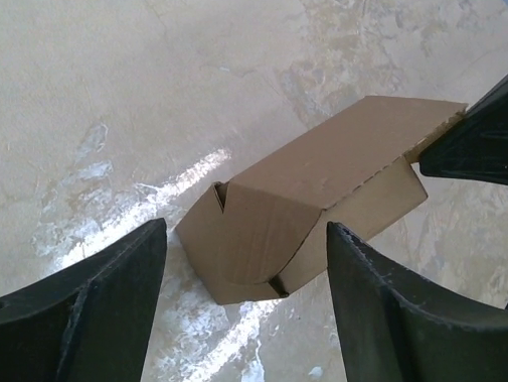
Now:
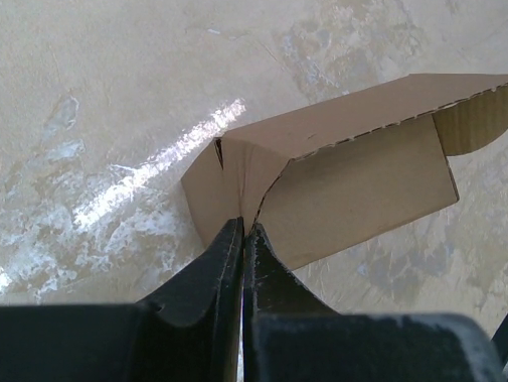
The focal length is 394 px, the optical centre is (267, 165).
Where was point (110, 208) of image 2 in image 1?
[135, 222]
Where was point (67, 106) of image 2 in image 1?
[98, 131]
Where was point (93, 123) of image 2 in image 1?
[120, 146]
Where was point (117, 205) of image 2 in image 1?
[141, 219]
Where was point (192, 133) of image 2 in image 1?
[208, 156]
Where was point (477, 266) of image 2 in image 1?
[466, 279]
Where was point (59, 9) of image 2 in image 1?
[91, 48]
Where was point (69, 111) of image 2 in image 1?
[100, 135]
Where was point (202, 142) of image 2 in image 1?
[217, 164]
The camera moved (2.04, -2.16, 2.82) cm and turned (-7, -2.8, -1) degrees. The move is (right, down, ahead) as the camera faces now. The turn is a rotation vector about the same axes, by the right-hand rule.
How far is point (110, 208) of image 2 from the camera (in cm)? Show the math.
In image 1: (135, 222)
Lens distortion: small
Corrected for the turn = (135, 222) rotated by (7, 2.8, 1) degrees = (157, 171)
Shift in x = 157 − 110 = 47 px
Pixels from centre = 157 − 267 = -110 px
Depth = (focal length × move right − pixels from centre × move ahead) ÷ shift = (394 × 2.04 − (-110) × 2.82) ÷ 47 = (803.76 − (-310.2)) ÷ 47 = 1113.96 ÷ 47 = 23.7 cm
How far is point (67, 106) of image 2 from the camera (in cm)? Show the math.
In image 1: (98, 131)
Lens distortion: small
Corrected for the turn = (98, 131) rotated by (7, 2.8, 1) degrees = (119, 80)
Shift in x = 119 − 67 = 52 px
Pixels from centre = 119 − 267 = -148 px
Depth = (focal length × move right − pixels from centre × move ahead) ÷ shift = (394 × 2.04 − (-148) × 2.82) ÷ 52 = (803.76 − (-417.36)) ÷ 52 = 1221.12 ÷ 52 = 23.5 cm
